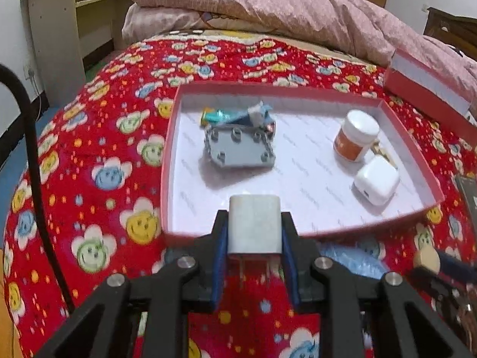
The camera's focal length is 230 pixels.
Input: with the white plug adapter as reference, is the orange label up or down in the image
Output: up
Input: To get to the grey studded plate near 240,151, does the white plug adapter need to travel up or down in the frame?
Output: up
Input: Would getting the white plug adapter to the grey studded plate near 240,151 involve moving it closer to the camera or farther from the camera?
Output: farther
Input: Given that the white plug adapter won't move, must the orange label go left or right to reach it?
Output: left
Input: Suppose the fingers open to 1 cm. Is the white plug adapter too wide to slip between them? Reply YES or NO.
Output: YES
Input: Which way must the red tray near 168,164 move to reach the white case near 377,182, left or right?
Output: right
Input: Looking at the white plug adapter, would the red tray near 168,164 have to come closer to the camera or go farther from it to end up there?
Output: closer
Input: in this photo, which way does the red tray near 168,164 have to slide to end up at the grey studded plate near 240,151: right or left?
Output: right
